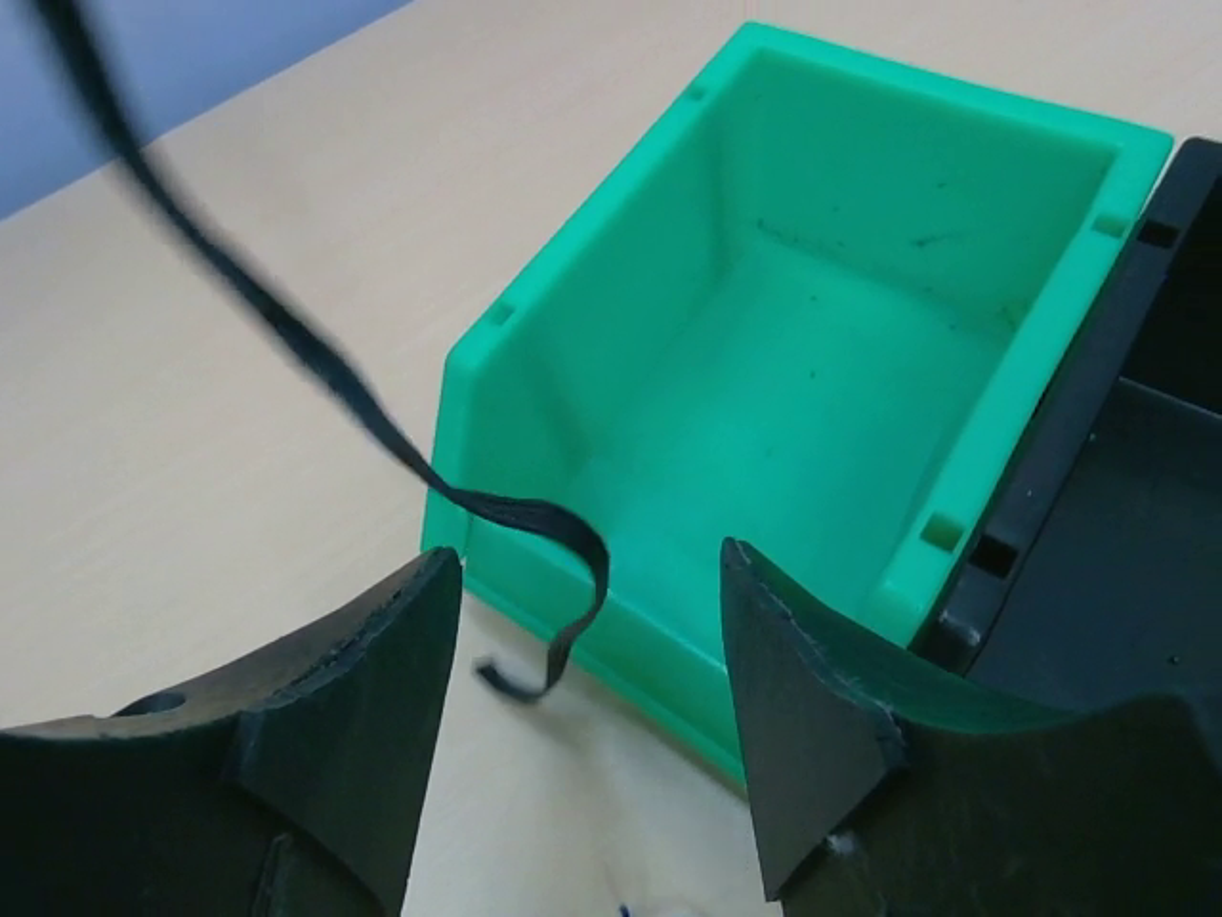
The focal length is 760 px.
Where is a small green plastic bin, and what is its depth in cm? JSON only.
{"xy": [787, 342], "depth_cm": 25.8}
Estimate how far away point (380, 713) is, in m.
0.099
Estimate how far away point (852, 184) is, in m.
0.236
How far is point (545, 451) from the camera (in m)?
0.222
